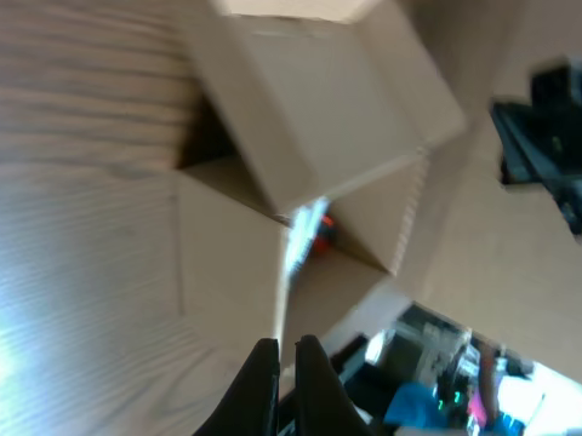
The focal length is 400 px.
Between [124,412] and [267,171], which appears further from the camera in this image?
[124,412]

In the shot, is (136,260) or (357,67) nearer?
(136,260)

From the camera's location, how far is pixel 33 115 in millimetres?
183

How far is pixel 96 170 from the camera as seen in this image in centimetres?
21.8

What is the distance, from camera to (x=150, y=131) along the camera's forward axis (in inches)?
9.31

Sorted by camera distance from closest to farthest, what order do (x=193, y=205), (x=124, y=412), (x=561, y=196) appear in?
(x=193, y=205) → (x=124, y=412) → (x=561, y=196)

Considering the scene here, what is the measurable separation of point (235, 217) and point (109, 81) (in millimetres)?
100

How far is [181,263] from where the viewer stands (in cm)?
29.9

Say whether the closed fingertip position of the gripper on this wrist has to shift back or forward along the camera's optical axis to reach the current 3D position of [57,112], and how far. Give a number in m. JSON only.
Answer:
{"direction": "forward", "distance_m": 0.096}

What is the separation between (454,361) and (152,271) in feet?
8.35

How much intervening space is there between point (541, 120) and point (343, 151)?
0.746ft

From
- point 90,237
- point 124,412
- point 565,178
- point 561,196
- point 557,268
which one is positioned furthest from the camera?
point 557,268

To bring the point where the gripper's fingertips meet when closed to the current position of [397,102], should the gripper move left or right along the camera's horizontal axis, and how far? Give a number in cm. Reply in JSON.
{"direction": "right", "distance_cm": 9.3}

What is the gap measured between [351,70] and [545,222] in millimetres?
715

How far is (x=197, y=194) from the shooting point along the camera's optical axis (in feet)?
0.83

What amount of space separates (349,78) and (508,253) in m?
0.75

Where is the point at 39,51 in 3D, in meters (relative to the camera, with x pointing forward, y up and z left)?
(0.176, 0.076, 0.115)

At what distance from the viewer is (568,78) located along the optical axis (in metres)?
0.39

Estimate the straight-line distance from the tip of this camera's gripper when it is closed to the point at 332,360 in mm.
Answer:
624

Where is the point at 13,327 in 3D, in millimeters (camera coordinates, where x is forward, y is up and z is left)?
(215, -61, 155)

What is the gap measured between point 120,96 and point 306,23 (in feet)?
0.52

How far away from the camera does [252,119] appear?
215 millimetres

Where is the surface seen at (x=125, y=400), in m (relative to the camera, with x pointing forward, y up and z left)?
(0.310, -0.146, 0.133)

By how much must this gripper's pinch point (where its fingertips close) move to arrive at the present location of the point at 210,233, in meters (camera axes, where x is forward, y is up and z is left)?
(0.165, 0.024, 0.050)

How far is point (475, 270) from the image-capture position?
936 millimetres

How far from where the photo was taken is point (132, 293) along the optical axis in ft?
0.90

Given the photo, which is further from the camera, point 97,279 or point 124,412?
point 124,412
